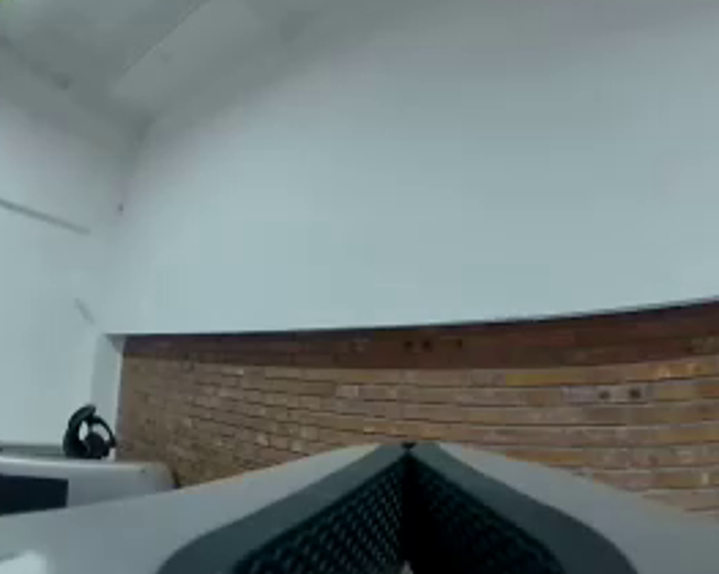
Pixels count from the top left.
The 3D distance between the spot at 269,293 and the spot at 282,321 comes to 0.15 m.
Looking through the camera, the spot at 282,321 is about 1.56 m away.
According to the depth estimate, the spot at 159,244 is 2.34 m from the camera.
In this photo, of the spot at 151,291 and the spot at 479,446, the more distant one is the spot at 151,291.
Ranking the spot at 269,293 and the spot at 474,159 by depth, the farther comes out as the spot at 269,293.
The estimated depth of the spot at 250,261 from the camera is 1.76 m.
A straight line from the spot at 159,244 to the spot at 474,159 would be 1.92 m long.
